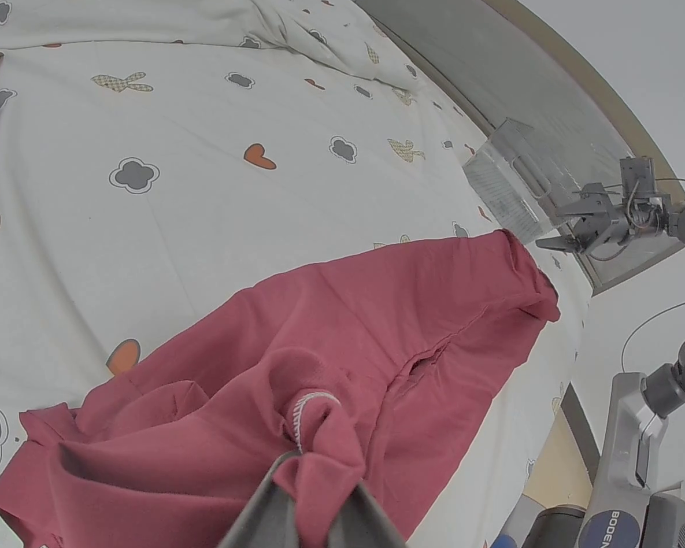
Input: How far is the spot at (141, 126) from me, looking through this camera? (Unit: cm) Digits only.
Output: 26.7
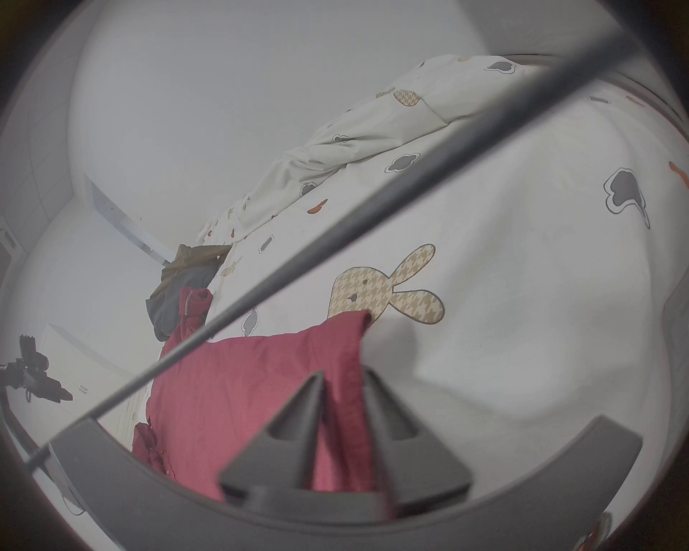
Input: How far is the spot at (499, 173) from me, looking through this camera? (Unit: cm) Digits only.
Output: 10.1
